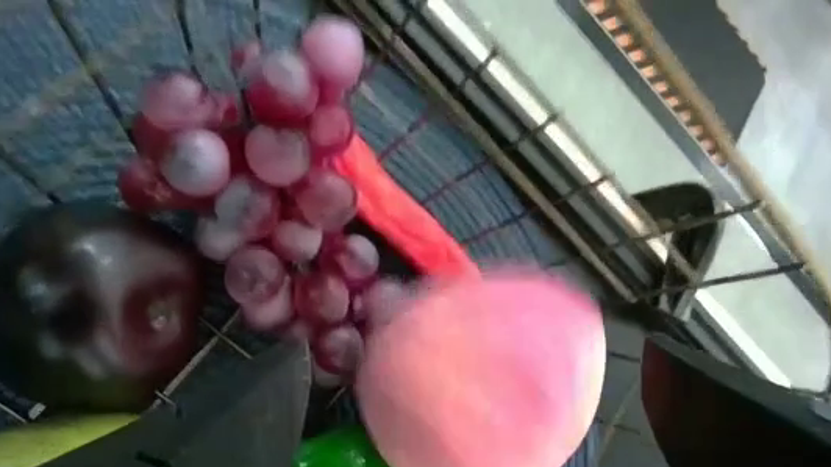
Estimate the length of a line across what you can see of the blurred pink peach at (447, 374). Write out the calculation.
Physical size ~ 7.4 cm
Edges: (365, 354), (595, 412)
Size in pixels = sqrt((595 - 365)**2 + (412 - 354)**2) = 237 px
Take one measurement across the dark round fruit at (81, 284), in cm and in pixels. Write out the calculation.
Physical size ~ 5.8 cm
Edges: (73, 410), (88, 200)
Size in pixels = sqrt((88 - 73)**2 + (410 - 200)**2) = 211 px
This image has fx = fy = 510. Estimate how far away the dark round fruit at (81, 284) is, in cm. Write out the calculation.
Distance from the camera = focal length * physical size / size in pixels = 510 * 5.8 / 211 = 14.0 cm
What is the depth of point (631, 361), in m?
0.273
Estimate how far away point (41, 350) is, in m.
0.127
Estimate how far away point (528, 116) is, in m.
0.251
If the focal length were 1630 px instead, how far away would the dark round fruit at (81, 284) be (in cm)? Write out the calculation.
Distance from the camera = focal length * physical size / size in pixels = 1630 * 5.8 / 211 = 44.8 cm
